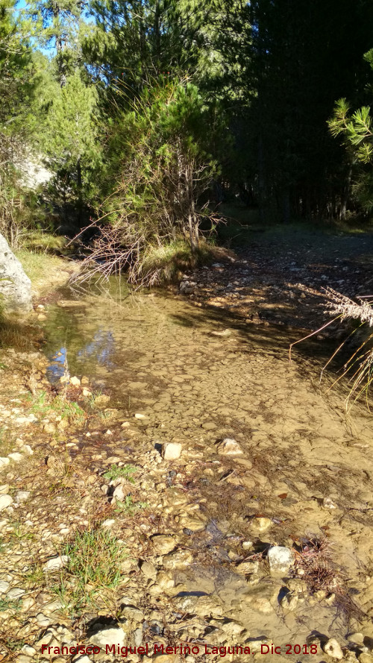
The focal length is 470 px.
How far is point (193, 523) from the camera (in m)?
2.891
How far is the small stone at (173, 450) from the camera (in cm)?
353.3
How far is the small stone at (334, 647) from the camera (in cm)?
210.2
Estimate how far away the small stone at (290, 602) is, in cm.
235.2
